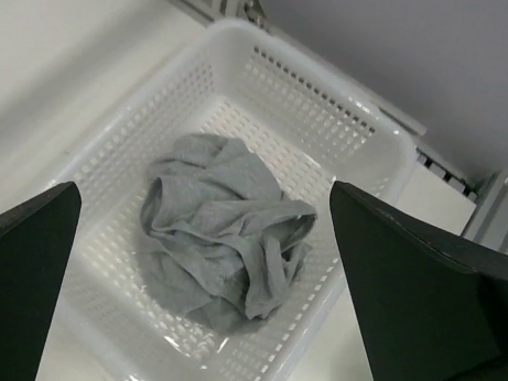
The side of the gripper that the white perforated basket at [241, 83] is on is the right.
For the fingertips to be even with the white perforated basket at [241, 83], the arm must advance 12 inches.
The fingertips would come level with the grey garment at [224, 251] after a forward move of 4 inches.
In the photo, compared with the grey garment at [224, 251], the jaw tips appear higher.
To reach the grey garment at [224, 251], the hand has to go right.
